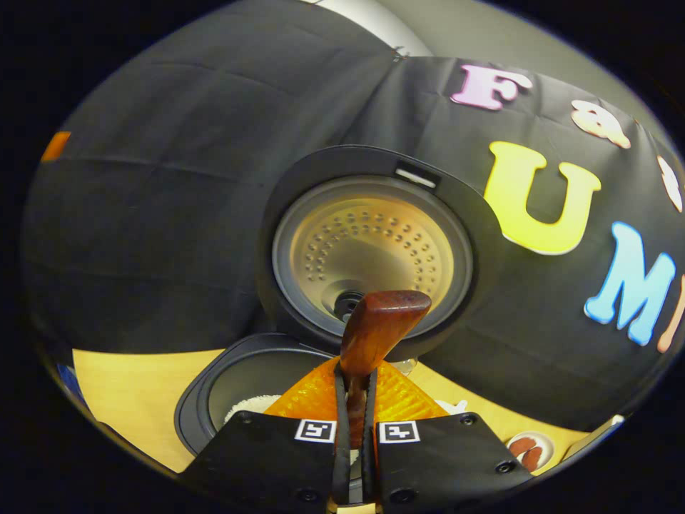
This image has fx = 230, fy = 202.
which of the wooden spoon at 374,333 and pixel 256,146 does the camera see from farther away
pixel 256,146
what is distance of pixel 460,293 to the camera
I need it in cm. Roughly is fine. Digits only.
18
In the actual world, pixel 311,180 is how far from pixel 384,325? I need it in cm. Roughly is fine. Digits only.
13
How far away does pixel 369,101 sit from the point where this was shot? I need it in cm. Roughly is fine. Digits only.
71
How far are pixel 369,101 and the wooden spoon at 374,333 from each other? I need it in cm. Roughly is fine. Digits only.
95
